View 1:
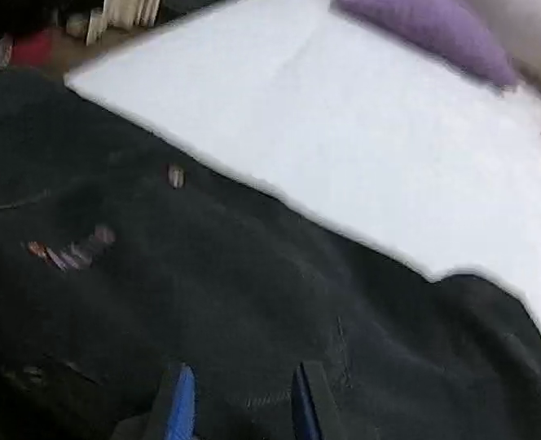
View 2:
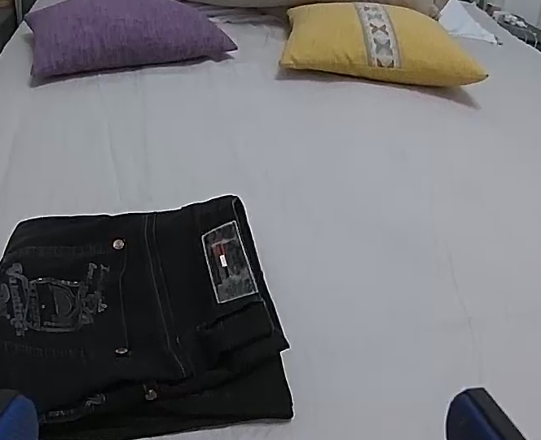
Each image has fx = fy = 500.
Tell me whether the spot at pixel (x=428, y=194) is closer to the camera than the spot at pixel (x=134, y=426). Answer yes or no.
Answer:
No
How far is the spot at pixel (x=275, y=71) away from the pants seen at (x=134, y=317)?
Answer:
760 millimetres
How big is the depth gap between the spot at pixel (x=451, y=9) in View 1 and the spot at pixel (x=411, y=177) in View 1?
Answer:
480 millimetres
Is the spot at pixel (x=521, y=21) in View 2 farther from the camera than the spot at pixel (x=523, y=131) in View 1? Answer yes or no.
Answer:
Yes
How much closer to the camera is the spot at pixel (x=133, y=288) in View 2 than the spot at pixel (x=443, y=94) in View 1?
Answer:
328 millimetres
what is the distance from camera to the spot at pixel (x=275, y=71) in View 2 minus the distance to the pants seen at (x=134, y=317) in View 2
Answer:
625 millimetres
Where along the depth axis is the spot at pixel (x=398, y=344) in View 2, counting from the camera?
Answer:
478 millimetres
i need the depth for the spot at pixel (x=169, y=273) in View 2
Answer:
479 millimetres
